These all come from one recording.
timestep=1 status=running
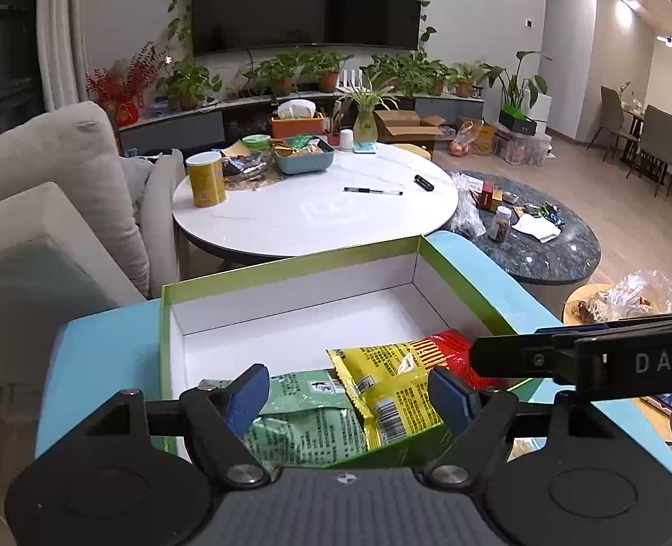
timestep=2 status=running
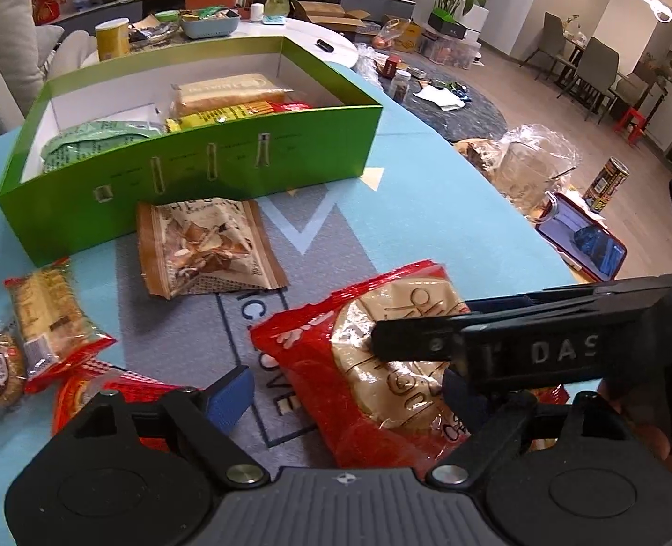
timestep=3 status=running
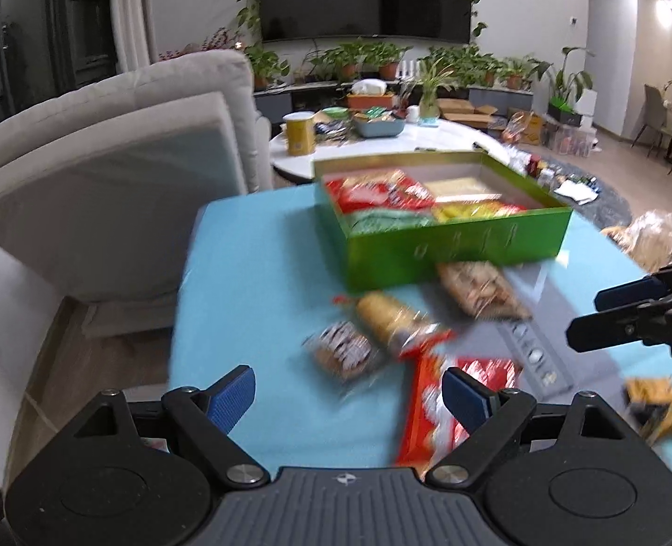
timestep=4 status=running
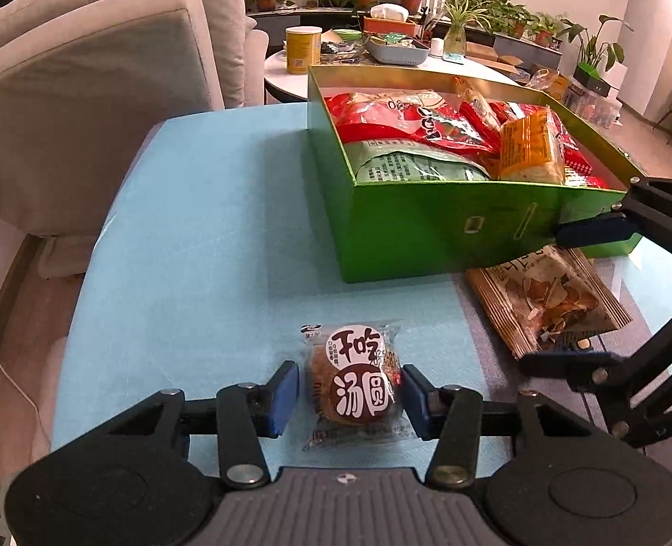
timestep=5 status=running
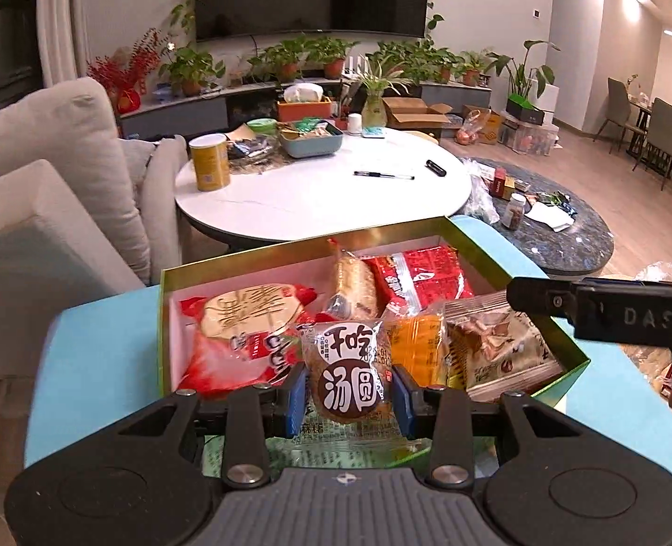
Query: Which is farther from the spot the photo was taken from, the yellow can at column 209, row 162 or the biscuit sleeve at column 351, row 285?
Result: The yellow can is the farther one.
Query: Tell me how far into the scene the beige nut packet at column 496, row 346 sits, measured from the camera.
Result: The camera is 0.208 meters from the beige nut packet at column 496, row 346.
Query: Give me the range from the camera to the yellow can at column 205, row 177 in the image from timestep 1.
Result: I'd estimate 0.738 meters.
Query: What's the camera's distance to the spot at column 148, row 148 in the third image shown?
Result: Its depth is about 0.414 meters.
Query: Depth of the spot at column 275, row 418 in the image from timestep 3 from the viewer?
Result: Roughly 0.237 meters from the viewpoint.
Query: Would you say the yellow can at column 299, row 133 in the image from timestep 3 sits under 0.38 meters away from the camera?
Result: no
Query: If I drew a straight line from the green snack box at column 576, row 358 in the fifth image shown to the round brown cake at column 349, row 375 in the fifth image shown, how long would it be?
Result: They're about 0.179 meters apart.
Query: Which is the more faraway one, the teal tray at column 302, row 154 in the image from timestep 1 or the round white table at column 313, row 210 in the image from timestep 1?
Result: It would be the teal tray.
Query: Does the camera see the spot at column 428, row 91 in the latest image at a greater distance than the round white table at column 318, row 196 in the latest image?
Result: yes
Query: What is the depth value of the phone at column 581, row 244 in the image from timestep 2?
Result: 0.433 meters from the camera.
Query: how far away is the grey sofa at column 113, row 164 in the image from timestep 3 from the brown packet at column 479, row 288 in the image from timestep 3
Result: roughly 0.498 meters
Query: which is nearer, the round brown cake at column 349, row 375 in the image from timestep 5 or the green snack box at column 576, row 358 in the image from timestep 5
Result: The nearer one is the round brown cake.
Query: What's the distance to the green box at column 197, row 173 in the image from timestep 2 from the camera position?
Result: It's 0.207 meters away.
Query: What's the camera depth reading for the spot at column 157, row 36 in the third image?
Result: It's about 1.760 meters away.
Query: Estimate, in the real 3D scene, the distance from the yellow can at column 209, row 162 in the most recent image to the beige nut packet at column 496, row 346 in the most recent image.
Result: They're about 0.688 meters apart.
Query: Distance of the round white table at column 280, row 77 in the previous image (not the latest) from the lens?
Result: That's 0.715 meters.
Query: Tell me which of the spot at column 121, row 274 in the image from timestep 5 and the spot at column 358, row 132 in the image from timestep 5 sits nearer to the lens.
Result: The spot at column 121, row 274 in the image from timestep 5 is nearer.
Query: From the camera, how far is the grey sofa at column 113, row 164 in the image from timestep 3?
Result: The camera is 0.414 meters from the grey sofa at column 113, row 164 in the image from timestep 3.
